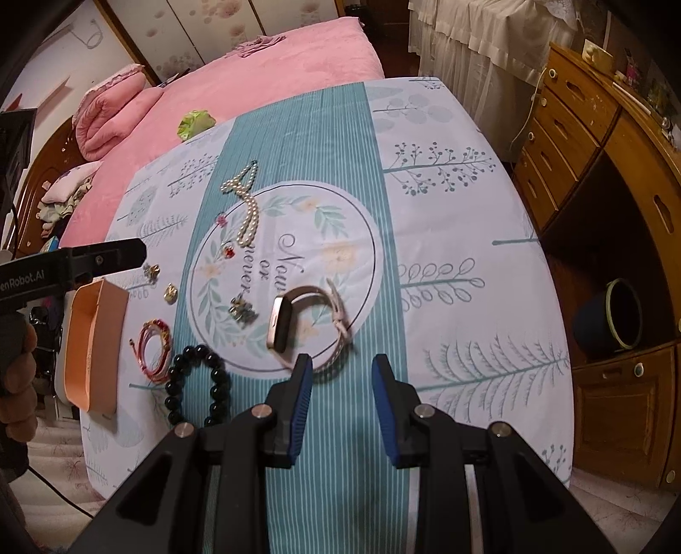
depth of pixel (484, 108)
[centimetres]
73.3 cm.

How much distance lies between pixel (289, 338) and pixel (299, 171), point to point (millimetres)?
186 mm.

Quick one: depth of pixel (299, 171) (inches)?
10.7 in.

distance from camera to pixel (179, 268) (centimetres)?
26.2 cm.

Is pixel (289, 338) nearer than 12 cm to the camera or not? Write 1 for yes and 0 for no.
0

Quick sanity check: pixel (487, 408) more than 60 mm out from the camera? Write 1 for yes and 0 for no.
1

